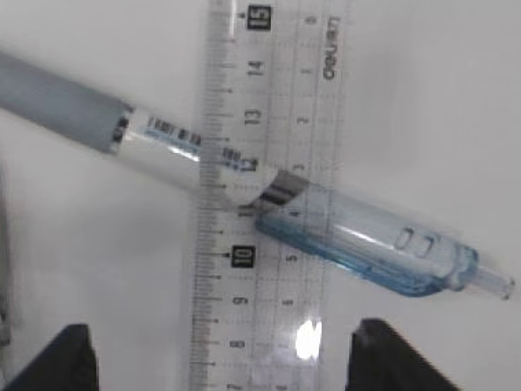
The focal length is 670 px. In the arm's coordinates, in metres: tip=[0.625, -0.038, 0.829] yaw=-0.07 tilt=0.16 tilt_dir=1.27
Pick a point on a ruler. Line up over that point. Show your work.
Ruler: at (265, 267)
Going straight down, the gripper lands at: (210, 268)
Gap right in the picture ≈ 0.013 m
Gap up in the picture ≈ 0.000 m
Picture right, in the arm's axes = (cos(yaw), sin(yaw)) = (cos(-0.07), sin(-0.07)) = (0.998, -0.070)
Picture up, in the arm's axes = (-sin(yaw), cos(yaw)) = (0.070, 0.998)
Move = gap right * picture right + gap up * picture up = 0.013 * (0.998, -0.070) + 0.000 * (0.070, 0.998) = (0.013, -0.001) m
Goal = tip + move = (0.625, -0.038) + (0.013, -0.001) = (0.638, -0.039) m
Length of the move = sqrt(0.013^2 + (-0.001)^2) = 0.013 m
Lined up already (within 0.02 m)? 0.013 < 0.02, so yes
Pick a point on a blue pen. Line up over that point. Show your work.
Blue pen: at (195, 156)
Going straight down, the gripper lands at: (210, 268)
Gap right in the picture ≈ -0.003 m
Gap up in the picture ≈ 0.027 m
Picture right, in the arm's axes = (cos(yaw), sin(yaw)) = (cos(-0.07), sin(-0.07)) = (0.998, -0.070)
Picture up, in the arm's axes = (-sin(yaw), cos(yaw)) = (0.070, 0.998)
Move = gap right * picture right + gap up * picture up = -0.003 * (0.998, -0.070) + 0.027 * (0.070, 0.998) = (-0.001, 0.027) m
Goal = tip + move = (0.625, -0.038) + (-0.001, 0.027) = (0.624, -0.011) m
Length of the move = sqrt((-0.001)^2 + 0.027^2) = 0.027 m
Lined up already (within 0.02 m)? 0.027 >= 0.02, so no
